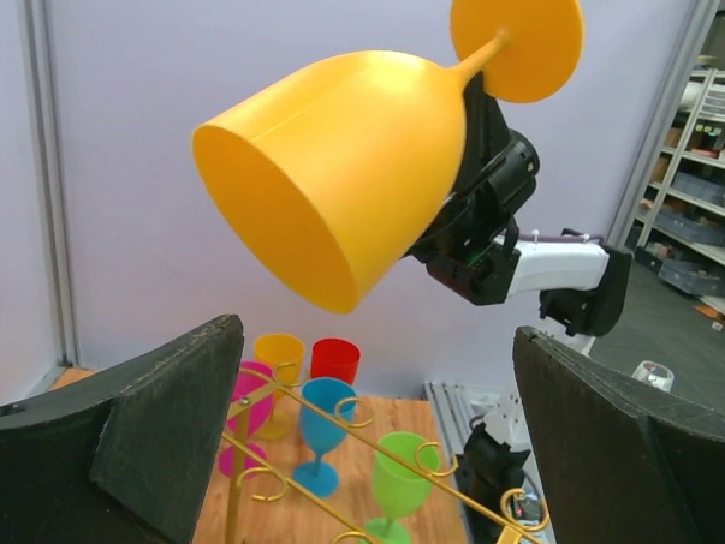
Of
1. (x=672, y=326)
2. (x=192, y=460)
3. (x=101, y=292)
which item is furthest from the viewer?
(x=672, y=326)

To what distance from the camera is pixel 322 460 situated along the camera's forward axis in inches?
30.86

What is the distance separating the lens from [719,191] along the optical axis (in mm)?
4200

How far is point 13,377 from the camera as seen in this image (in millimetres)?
791

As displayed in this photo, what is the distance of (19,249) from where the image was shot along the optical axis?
770mm

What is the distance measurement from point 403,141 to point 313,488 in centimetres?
69.2

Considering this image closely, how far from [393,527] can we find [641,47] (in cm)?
86.1

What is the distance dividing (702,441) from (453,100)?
15.4 cm

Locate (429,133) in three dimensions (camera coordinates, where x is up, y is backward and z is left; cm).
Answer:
(4.8, -16.4, -2.4)

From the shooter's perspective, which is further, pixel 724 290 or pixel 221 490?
pixel 724 290

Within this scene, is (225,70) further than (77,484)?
Yes

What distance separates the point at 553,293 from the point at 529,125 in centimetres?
33.9

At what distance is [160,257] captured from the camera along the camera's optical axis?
2.892 feet

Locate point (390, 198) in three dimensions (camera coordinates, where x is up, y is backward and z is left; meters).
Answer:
(0.023, -0.150, -0.009)

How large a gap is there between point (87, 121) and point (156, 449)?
0.844m

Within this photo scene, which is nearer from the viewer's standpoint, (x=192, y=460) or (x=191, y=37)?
(x=192, y=460)

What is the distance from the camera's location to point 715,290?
416.1 cm

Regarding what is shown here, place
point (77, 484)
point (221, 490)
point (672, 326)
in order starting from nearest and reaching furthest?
point (77, 484) → point (221, 490) → point (672, 326)

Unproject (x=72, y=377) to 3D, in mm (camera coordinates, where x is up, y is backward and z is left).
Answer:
(-197, -883, 540)

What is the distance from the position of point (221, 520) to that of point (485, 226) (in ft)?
1.789

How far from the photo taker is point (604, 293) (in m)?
0.569

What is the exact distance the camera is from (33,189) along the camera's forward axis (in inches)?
30.75

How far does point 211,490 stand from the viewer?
27.52 inches
